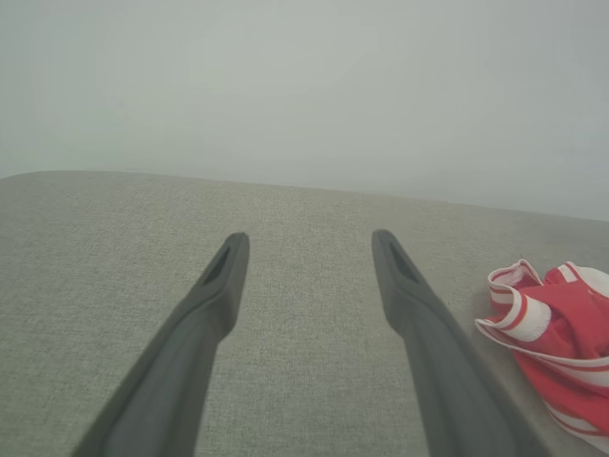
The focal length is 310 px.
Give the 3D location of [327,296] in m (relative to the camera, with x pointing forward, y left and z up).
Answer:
(0.247, -0.018, -0.054)

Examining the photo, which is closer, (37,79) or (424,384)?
(424,384)

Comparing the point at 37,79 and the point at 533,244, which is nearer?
the point at 533,244

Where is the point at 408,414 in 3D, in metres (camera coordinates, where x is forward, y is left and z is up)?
(0.180, -0.061, -0.110)

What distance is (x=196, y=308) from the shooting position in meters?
0.073

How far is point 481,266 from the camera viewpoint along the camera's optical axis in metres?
0.300

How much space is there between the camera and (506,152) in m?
0.570

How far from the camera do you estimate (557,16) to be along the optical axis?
445mm

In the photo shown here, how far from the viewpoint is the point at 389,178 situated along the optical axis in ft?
1.976

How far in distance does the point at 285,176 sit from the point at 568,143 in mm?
561

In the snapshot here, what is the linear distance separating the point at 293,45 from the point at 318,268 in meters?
0.387

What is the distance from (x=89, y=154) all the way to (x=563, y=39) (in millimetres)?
863

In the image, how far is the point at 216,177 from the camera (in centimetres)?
60.5

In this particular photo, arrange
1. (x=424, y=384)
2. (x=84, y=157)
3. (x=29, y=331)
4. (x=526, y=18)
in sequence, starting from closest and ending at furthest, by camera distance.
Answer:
1. (x=424, y=384)
2. (x=29, y=331)
3. (x=526, y=18)
4. (x=84, y=157)

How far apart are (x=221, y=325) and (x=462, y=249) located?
309 millimetres

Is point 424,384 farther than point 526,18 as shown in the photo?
No

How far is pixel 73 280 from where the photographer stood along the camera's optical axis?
0.240m

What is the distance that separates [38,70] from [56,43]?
61 millimetres

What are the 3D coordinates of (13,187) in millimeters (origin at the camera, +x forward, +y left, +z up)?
(361, 337, 47)

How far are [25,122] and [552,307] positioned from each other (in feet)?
2.591

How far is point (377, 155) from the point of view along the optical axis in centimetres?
57.6

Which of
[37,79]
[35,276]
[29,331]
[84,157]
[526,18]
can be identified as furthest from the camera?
[84,157]

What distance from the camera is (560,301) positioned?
0.179 m
